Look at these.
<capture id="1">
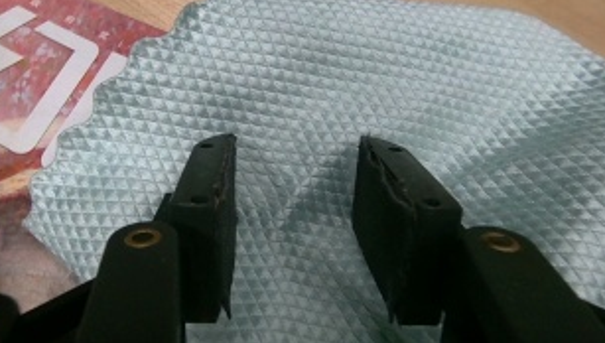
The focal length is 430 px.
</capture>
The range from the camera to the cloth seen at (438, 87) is 12 cm.
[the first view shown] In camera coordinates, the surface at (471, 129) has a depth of 12 cm.
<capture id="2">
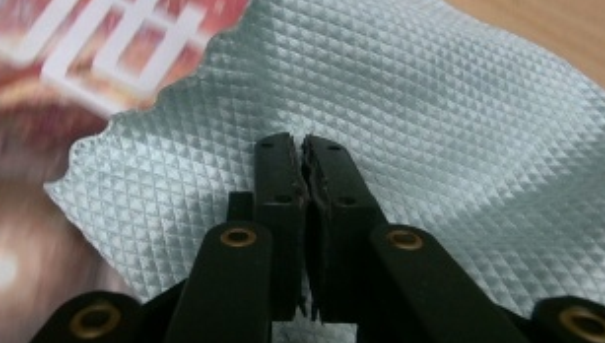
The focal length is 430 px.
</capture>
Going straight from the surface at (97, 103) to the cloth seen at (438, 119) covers 9 cm.
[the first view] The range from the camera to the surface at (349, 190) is 11 cm.
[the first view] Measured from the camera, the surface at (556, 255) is 10 cm away.
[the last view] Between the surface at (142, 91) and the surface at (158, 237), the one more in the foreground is the surface at (158, 237).
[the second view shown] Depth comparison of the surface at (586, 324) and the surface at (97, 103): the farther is the surface at (97, 103).
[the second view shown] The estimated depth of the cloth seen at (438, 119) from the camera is 11 cm.
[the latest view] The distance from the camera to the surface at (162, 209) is 9 cm.
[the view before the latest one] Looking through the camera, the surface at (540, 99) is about 12 cm away.
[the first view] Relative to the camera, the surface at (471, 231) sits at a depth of 7 cm.
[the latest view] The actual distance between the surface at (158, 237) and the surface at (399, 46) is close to 7 cm.
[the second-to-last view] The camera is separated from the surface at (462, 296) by 7 cm.
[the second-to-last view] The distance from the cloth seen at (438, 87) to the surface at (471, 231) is 6 cm.
